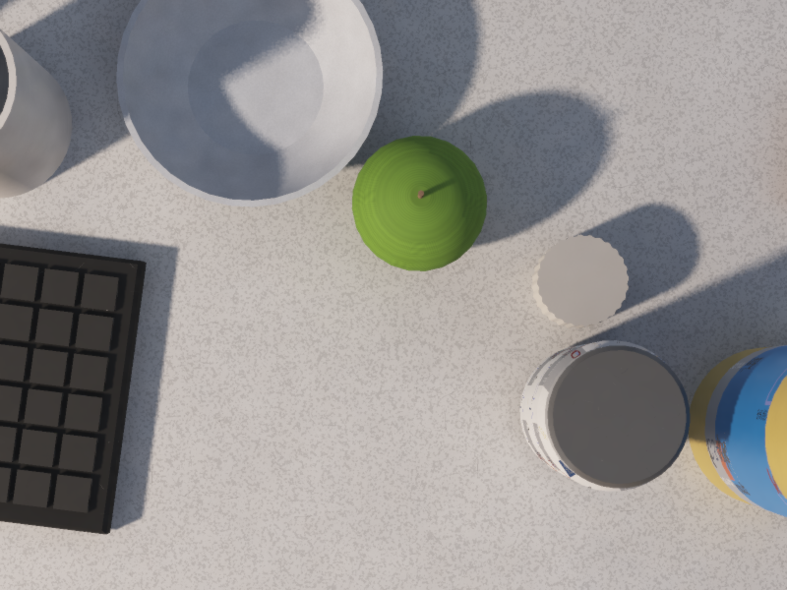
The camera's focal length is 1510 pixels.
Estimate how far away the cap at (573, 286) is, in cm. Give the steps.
True size ≈ 4.3 cm
Opposite edges: (542, 309), (618, 255)
Size in the image = √((618 - 542)² + (309 - 255)²) = 93 px
Depth = focal length · true size / size in the image = 1510 · 4.3 / 93 = 69.8 cm
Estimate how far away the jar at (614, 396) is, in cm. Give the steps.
True size ≈ 6.4 cm
Opposite edges: (570, 478), (642, 346)
Size in the image = √((642 - 570)² + (478 - 346)²) = 150 px
Depth = focal length · true size / size in the image = 1510 · 6.4 / 150 = 64.4 cm
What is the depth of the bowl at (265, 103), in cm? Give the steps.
True size ≈ 12.0 cm
Opposite edges: (119, 103), (379, 103)
Size in the image = 379 - 119 = 260 px
Depth = focal length · true size / size in the image = 1510 · 12.0 / 260 = 69.7 cm
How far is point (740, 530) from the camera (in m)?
0.722
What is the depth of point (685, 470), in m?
0.723
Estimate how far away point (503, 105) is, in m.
0.733
